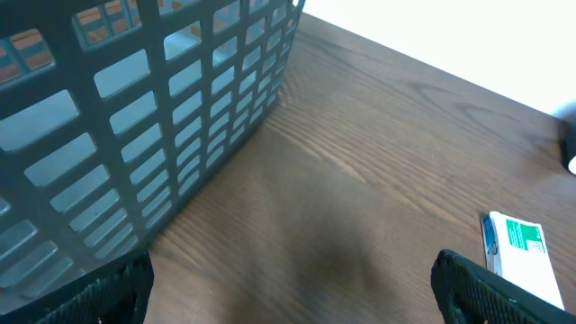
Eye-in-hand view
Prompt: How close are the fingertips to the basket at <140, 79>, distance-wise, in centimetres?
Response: About 10 centimetres.

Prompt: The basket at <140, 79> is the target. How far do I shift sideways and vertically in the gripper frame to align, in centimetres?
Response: Left by 7 centimetres and up by 5 centimetres.

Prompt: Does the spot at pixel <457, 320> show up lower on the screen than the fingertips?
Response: Yes.

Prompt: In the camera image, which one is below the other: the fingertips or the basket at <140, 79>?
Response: The fingertips.

